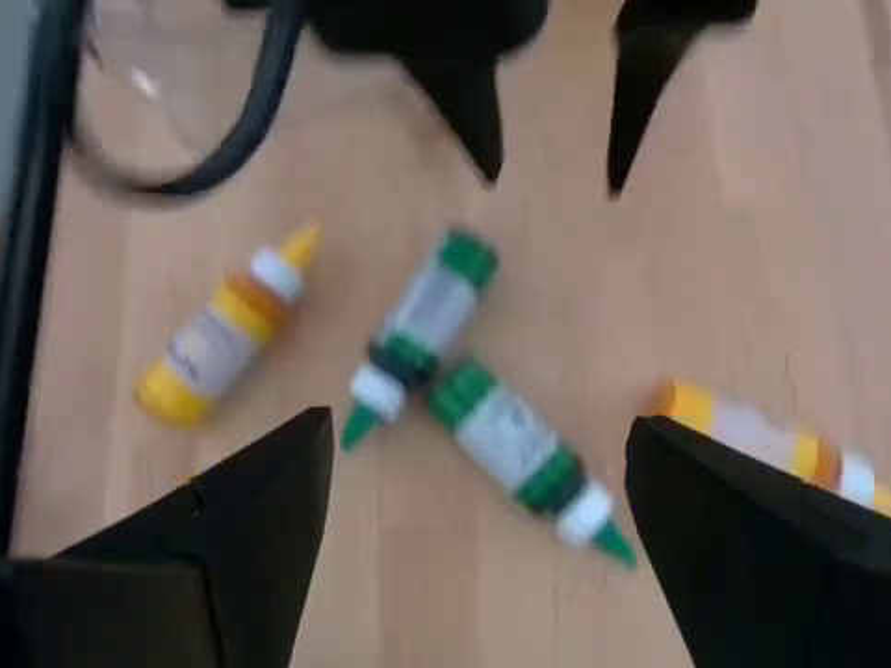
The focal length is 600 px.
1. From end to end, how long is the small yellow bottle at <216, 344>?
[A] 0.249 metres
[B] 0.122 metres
B
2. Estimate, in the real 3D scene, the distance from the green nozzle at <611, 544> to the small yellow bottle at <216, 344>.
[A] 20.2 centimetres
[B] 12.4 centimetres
A
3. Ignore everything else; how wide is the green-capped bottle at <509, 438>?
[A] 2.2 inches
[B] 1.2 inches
B
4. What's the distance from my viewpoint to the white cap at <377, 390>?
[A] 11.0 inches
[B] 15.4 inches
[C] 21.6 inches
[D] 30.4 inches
A
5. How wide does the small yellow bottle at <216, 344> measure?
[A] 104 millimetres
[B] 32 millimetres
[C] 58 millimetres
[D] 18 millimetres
B
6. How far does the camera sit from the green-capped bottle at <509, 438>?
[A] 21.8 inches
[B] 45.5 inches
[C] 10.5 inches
C
